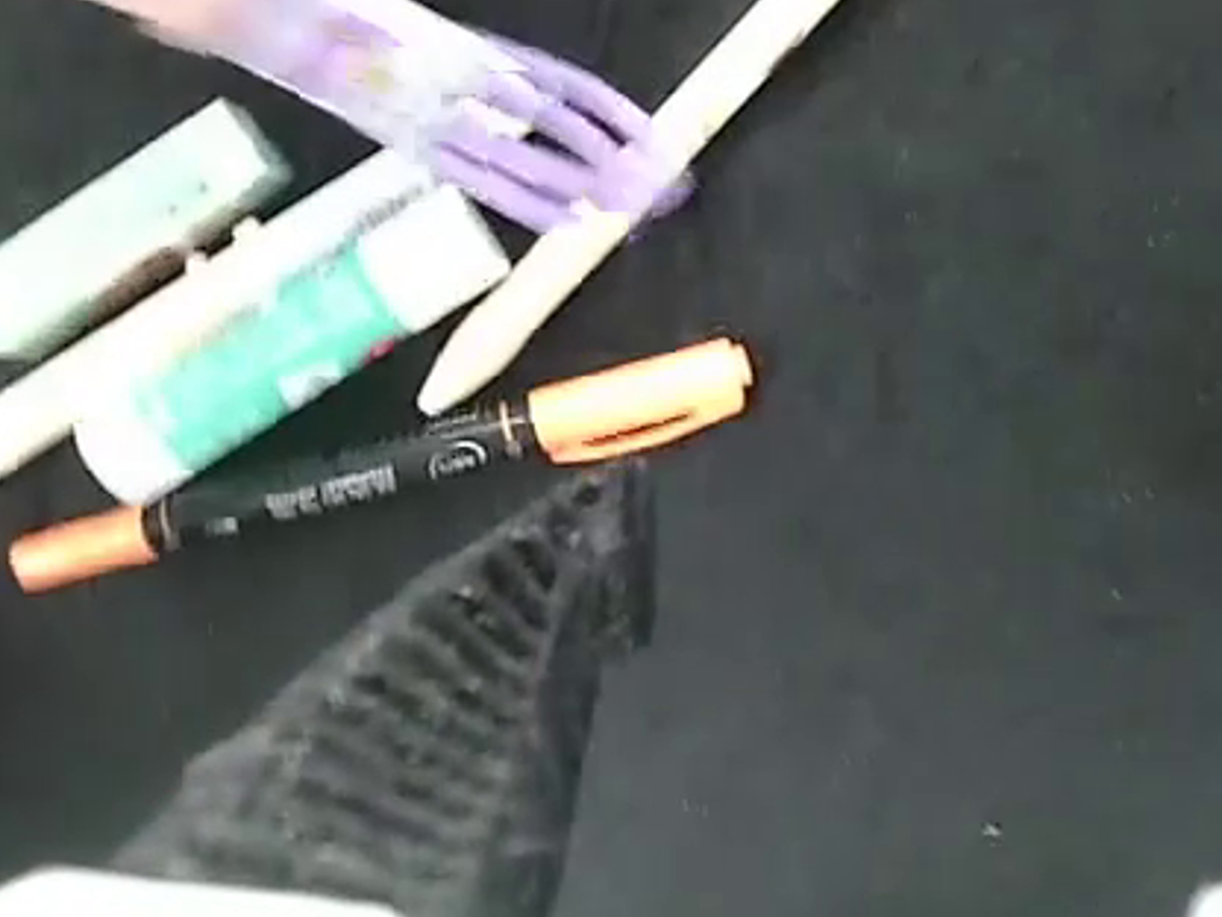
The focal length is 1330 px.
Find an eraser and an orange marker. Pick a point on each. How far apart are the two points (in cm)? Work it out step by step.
Eraser: pixel (127, 227), depth ≈ 24.7 cm
Orange marker: pixel (641, 404), depth ≈ 25.0 cm
Difference across the image ≈ 10.0 cm
Depth difference = 25.0 - 24.7 = 0.3 cm
Straight-line distance = sqrt(difference across the image^2 + depth difference^2) = sqrt(10.0^2 + 0.3^2) = 10.0 cm
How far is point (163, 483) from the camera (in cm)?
24.8
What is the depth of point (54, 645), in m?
0.258
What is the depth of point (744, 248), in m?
0.257
